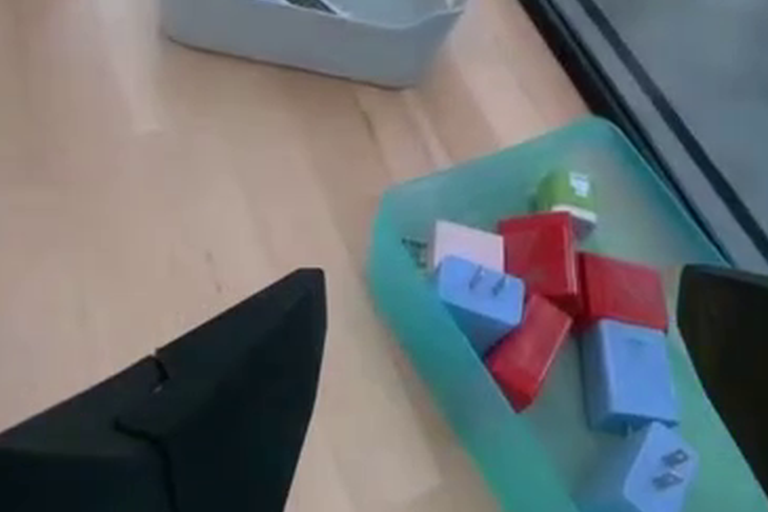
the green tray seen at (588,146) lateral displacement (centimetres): right by 8.0
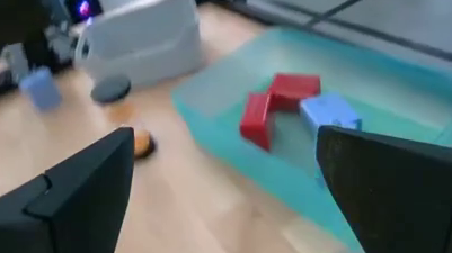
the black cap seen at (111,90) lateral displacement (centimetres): left by 12.5
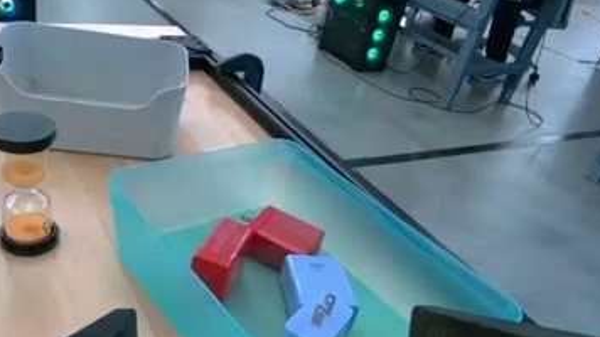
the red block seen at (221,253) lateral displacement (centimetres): left by 1.6
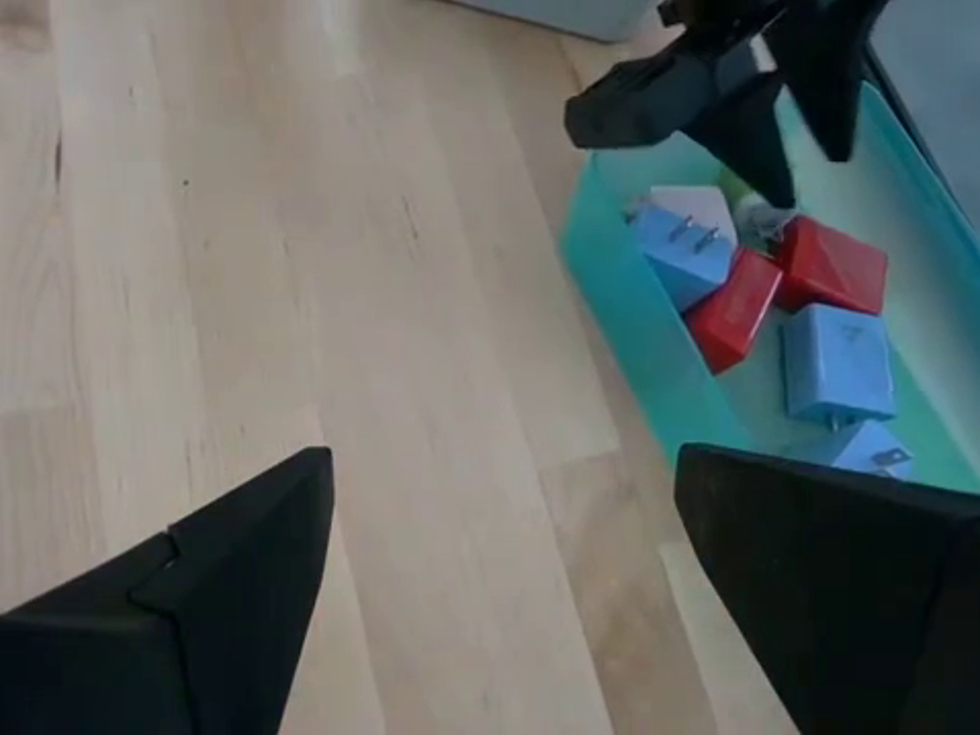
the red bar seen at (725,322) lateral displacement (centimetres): right by 11.6
